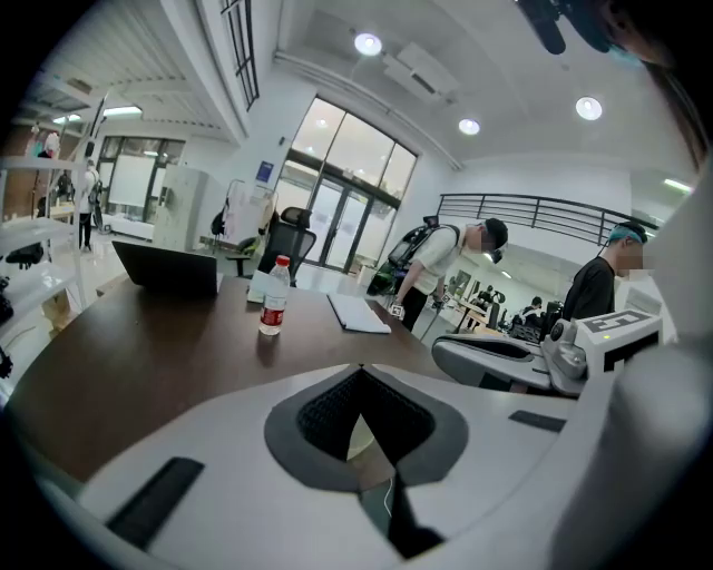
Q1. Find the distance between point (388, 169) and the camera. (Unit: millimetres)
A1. 4242 millimetres

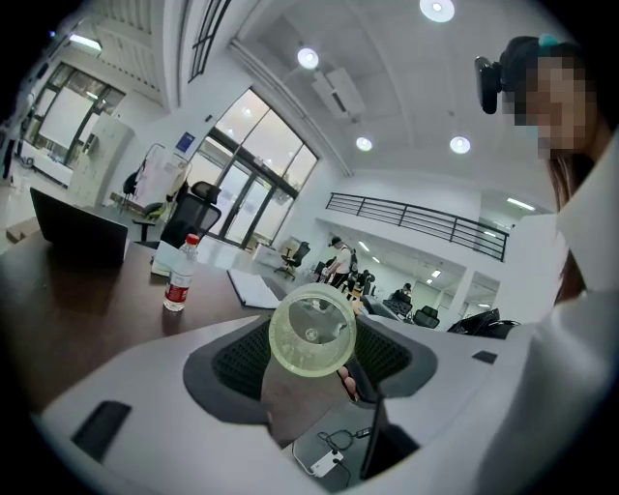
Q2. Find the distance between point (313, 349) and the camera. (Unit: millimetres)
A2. 87 millimetres

